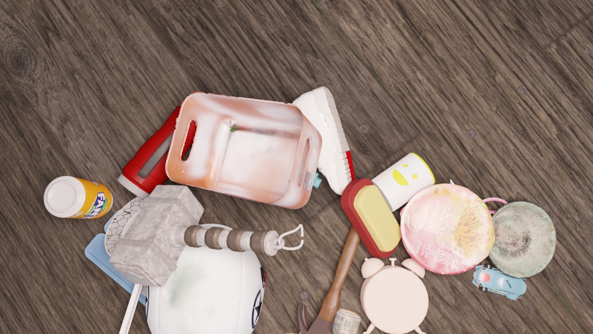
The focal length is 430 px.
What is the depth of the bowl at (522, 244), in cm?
88.6
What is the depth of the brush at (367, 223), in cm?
85.9
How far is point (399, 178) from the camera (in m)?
0.85
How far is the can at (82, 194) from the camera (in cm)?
85.7
